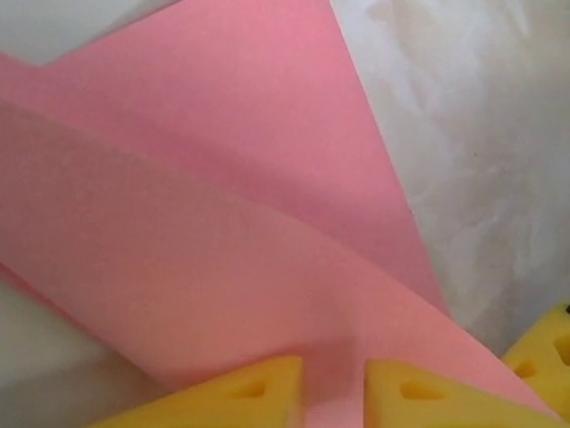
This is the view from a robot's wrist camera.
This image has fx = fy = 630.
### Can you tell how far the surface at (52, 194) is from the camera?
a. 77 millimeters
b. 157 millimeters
a.

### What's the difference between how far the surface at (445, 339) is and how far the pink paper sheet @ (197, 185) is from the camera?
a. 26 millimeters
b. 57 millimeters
a.

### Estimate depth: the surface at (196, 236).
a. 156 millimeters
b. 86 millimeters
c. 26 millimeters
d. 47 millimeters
b.

